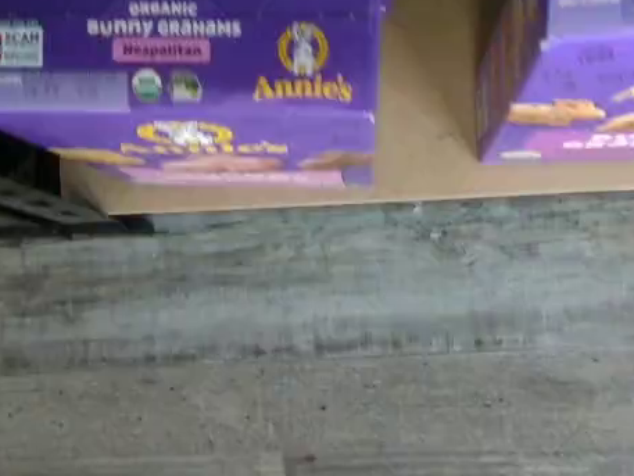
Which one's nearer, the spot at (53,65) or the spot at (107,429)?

The spot at (53,65).

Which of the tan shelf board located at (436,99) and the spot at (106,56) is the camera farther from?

The tan shelf board located at (436,99).

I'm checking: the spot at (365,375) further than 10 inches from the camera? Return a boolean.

True

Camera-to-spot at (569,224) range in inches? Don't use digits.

Twenty-one inches.

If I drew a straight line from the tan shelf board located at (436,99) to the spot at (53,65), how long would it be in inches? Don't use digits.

Ten inches.

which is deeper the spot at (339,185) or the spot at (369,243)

The spot at (369,243).

